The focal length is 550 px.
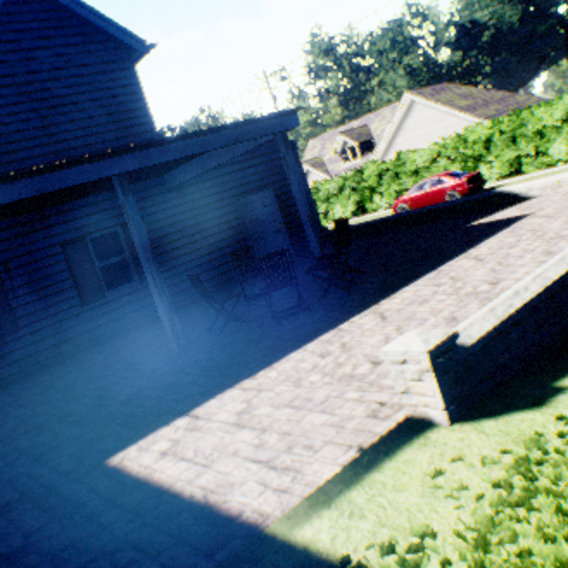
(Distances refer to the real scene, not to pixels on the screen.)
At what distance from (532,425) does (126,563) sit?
9.87 feet

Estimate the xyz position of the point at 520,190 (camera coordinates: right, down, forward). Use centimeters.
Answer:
(533, -219, 1397)

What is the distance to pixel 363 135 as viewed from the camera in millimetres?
52235

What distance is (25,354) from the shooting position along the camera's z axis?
465 inches

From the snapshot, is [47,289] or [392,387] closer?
[392,387]

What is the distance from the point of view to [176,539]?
3700 millimetres

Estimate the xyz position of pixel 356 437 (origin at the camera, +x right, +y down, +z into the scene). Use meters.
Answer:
(0.52, 1.18, 4.47)

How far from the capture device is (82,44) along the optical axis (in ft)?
44.2

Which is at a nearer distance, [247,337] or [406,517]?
[406,517]

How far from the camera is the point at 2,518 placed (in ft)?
15.5

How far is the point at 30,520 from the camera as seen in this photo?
179 inches

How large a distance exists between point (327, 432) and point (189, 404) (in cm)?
222

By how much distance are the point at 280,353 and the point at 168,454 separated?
8.47 ft

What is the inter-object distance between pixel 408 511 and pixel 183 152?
714 cm

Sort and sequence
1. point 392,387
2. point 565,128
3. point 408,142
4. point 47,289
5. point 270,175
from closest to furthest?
point 392,387 < point 47,289 < point 270,175 < point 565,128 < point 408,142

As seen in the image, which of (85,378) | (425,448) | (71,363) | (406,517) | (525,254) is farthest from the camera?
(71,363)

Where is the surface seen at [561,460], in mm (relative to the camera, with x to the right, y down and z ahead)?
(1664, 1077, 3826)

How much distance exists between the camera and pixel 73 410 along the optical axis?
762 centimetres

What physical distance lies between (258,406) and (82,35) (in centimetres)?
1206

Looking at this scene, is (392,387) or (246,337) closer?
(392,387)

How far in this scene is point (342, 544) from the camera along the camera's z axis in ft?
11.2

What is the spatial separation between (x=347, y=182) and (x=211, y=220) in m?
25.4

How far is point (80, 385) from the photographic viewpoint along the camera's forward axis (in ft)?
29.5
